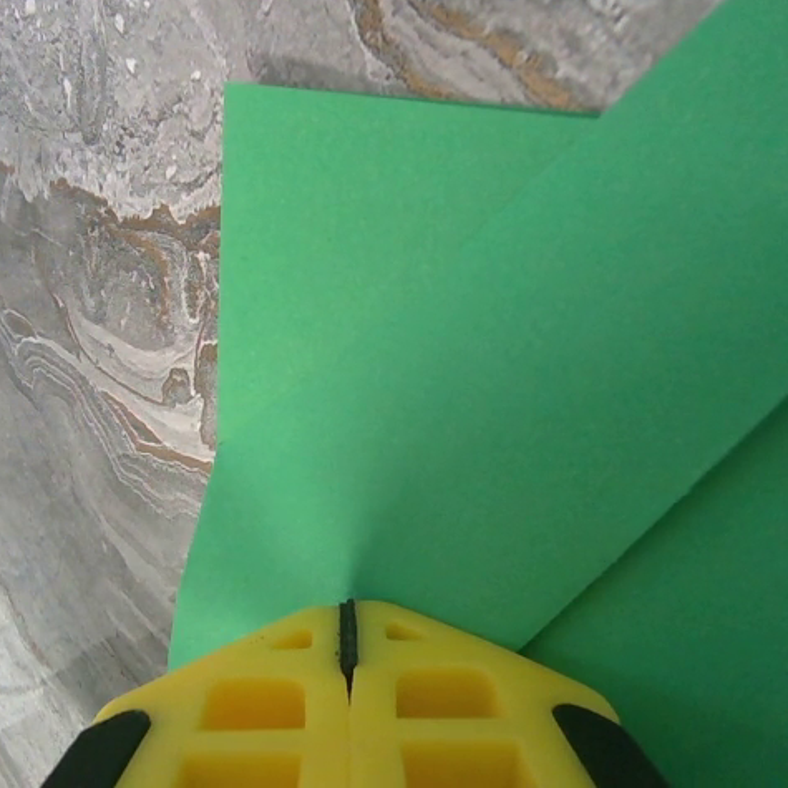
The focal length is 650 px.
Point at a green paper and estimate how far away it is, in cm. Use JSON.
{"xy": [551, 372], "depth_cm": 7.5}
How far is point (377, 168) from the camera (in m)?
0.076
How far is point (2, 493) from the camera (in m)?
0.190
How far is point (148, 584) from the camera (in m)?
0.139
